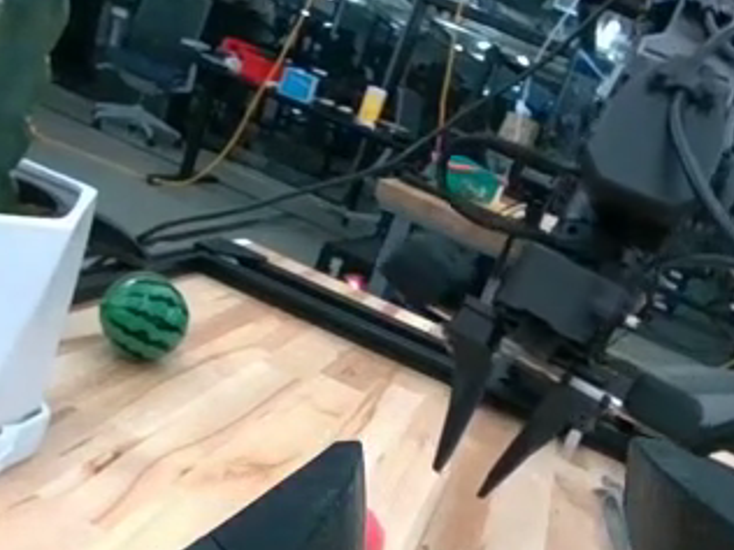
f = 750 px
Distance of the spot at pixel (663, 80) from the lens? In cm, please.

The camera is 35.0 centimetres from the spot at pixel (663, 80).

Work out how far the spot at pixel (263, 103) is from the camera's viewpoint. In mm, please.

4676 millimetres.

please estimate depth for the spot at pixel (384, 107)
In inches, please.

It's 176.2 inches away.

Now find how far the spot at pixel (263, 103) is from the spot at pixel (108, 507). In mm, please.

About 4462 millimetres, straight-line.

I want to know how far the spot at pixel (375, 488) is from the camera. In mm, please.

Depth: 499 millimetres.

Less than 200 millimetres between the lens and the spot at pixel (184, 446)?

no

